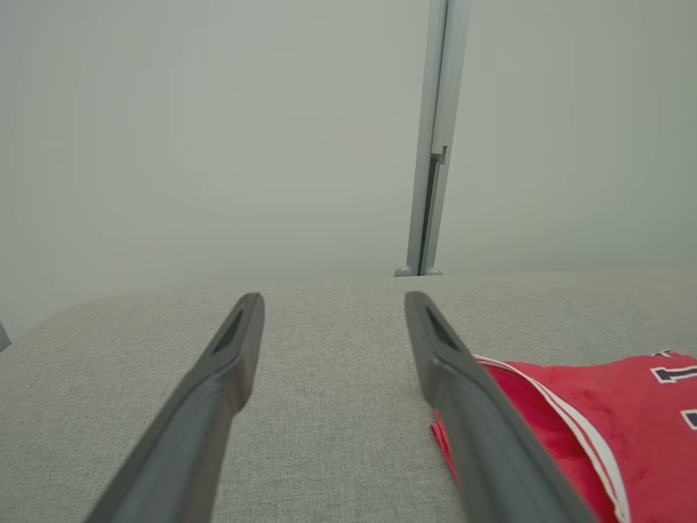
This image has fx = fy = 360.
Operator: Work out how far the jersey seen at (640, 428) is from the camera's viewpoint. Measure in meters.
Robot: Approximately 0.21m.
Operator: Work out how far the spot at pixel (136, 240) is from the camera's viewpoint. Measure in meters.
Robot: Approximately 0.75m.
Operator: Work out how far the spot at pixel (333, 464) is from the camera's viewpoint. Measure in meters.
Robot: Approximately 0.22m.
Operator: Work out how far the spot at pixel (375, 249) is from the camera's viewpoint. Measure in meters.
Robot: Approximately 0.81m.
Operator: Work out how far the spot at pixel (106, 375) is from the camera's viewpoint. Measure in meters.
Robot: Approximately 0.30m.
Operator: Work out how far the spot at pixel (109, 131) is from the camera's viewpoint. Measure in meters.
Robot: Approximately 0.66m.
